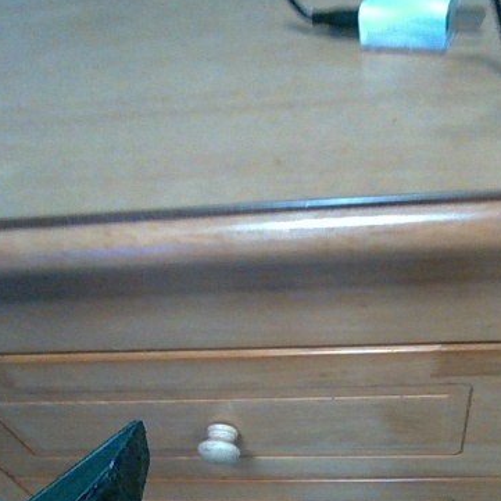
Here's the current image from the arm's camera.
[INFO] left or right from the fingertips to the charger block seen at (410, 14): Right
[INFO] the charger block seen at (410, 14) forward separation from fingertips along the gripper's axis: 24.5 cm
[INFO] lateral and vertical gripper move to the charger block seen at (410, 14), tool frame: Right 3.7 cm and up 6.1 cm
